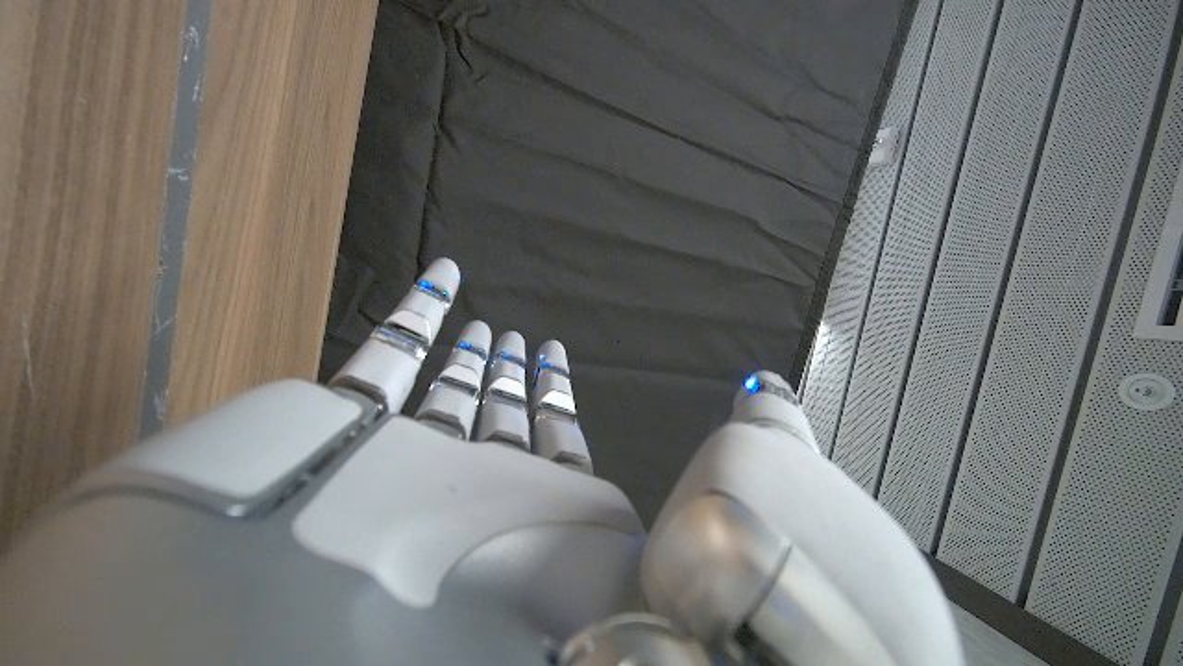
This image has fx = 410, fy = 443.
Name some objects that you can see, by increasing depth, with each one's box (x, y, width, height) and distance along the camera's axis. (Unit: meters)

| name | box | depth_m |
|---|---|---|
| brown wooden panel | [166, 0, 211, 422] | 0.290 |
| black fabric sheet | [322, 0, 586, 520] | 0.692 |
| perforated white metal panel | [880, 0, 196, 551] | 1.162 |
| perforated white metal panel | [832, 0, 164, 492] | 1.308 |
| perforated white metal panel | [802, 0, 139, 455] | 1.615 |

